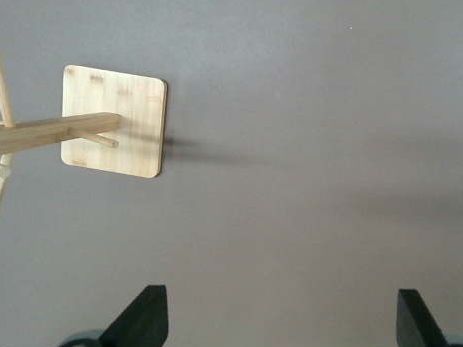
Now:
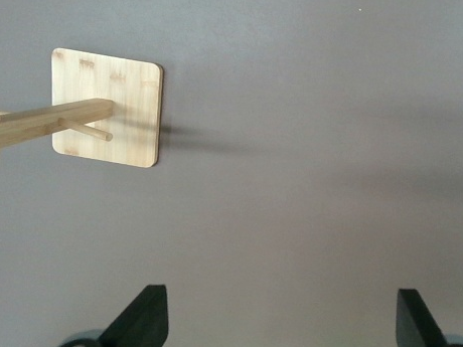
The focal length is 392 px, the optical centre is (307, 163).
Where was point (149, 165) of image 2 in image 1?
[152, 175]
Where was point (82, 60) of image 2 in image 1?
[91, 77]
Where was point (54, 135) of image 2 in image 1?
[64, 144]
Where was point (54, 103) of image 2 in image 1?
[65, 114]
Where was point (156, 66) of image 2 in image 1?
[161, 82]
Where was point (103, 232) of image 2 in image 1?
[106, 241]
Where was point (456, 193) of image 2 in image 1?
[447, 202]
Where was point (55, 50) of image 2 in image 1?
[67, 67]
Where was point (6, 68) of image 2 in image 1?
[21, 85]
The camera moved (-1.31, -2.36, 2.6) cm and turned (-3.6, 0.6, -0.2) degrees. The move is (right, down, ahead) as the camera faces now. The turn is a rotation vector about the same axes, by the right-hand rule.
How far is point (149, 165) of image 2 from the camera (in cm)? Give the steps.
Same point in image 1: (152, 175)
Lens distortion: small
With the camera's turn undone = (152, 175) rotated by (3.6, -0.6, 0.2) degrees = (147, 150)
Shift in y = 150 - 165 = -15 px
Pixels from centre = 150 - 163 = -13 px
Depth = (focal length * move down - pixels from centre * move ahead) / shift = (392 * (-2.36) - (-13) * 2.6) / (-15) = (-925.12 - (-33.8)) / (-15) = -891.32 / (-15) = 59.4 cm
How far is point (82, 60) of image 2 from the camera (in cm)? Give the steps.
Same point in image 1: (91, 77)
Lens distortion: small
With the camera's turn undone = (91, 77) rotated by (3.6, -0.6, 0.2) degrees = (82, 49)
Shift in y = 49 - 60 = -11 px
Pixels from centre = 49 - 163 = -114 px
Depth = (focal length * move down - pixels from centre * move ahead) / shift = (392 * (-2.36) - (-114) * 2.6) / (-11) = (-925.12 - (-296.4)) / (-11) = -628.72 / (-11) = 57.2 cm
